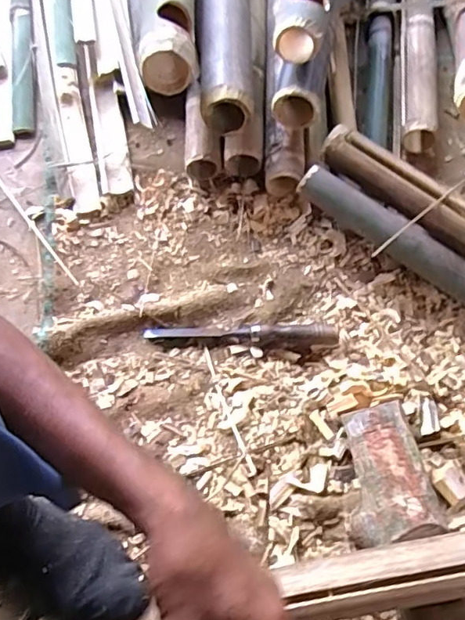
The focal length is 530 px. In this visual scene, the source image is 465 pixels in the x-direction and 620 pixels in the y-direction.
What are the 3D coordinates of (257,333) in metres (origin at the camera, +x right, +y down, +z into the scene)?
(0.030, 0.031, 0.671)

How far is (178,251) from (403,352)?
32.5cm

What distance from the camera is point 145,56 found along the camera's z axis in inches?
24.94

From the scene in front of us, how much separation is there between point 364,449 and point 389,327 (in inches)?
7.20

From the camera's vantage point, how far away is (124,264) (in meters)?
0.716

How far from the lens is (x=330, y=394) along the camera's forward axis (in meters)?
0.653

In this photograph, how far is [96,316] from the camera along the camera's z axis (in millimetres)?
681

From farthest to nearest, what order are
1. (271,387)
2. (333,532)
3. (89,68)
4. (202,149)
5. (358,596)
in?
(89,68) → (202,149) → (271,387) → (333,532) → (358,596)

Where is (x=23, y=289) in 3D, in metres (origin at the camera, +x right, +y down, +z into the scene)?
(-0.281, -0.027, 0.694)

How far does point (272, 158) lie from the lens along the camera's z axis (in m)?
0.734

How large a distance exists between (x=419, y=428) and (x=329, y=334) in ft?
0.500

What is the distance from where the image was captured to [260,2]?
0.835 metres

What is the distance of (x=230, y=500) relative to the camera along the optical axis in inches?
23.84

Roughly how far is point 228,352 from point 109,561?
0.898ft

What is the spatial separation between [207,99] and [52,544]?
0.536 metres

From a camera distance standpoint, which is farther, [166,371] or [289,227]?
[289,227]

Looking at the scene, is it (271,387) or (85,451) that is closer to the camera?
(85,451)

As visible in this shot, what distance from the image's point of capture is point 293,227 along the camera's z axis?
2.450 ft

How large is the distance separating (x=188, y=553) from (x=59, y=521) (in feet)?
0.923

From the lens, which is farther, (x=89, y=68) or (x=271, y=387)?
(x=89, y=68)

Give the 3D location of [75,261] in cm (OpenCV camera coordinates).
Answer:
(-21.5, -6.6, 71.0)

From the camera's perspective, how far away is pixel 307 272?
0.723 metres

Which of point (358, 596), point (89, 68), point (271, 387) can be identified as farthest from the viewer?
point (89, 68)
